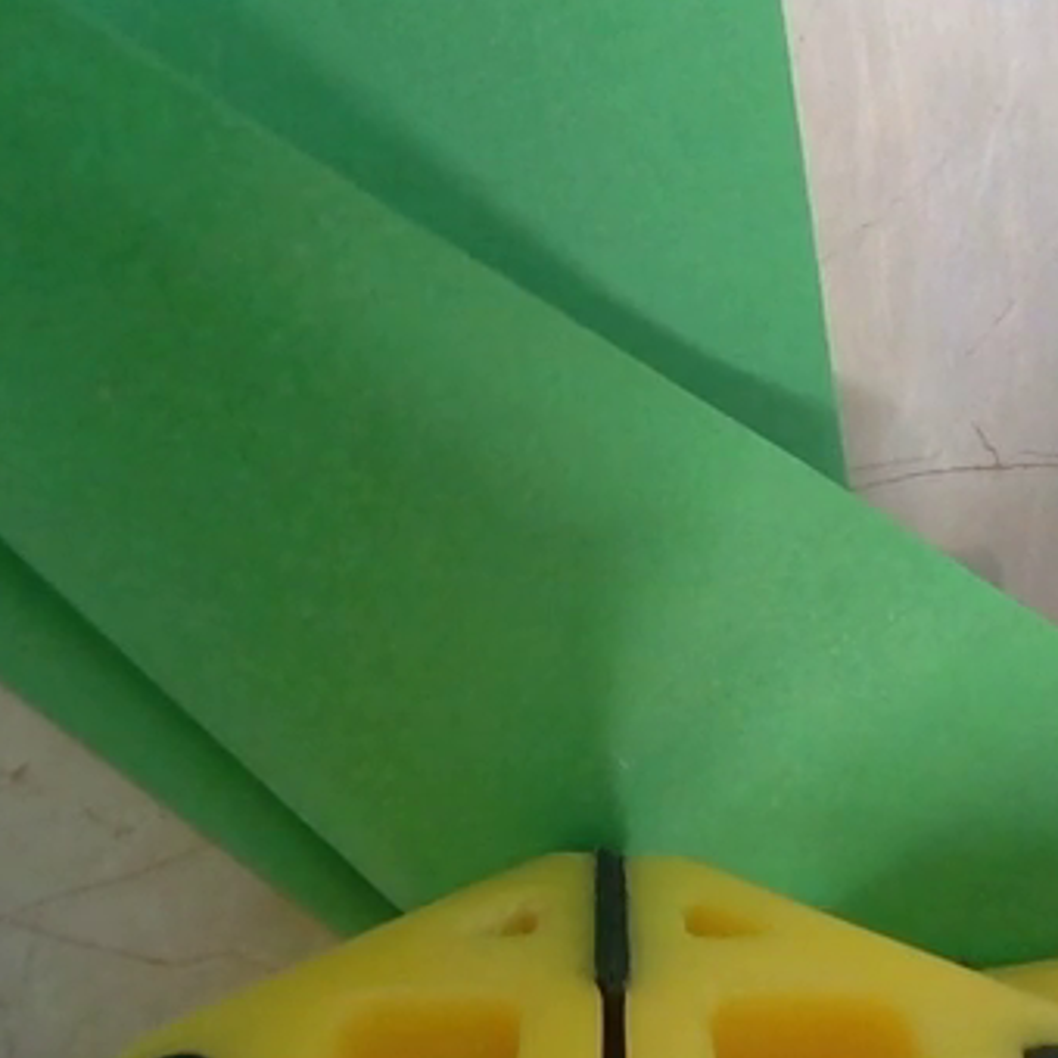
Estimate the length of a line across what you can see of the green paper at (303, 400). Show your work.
Actual size ≈ 3.1 cm
Opposite edges: (135, 664), (413, 229)
Size in the image = √((413 − 135)² + (664 − 229)²) = 516 px
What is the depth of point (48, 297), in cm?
6.4
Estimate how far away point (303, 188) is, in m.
0.070
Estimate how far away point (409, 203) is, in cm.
7.8
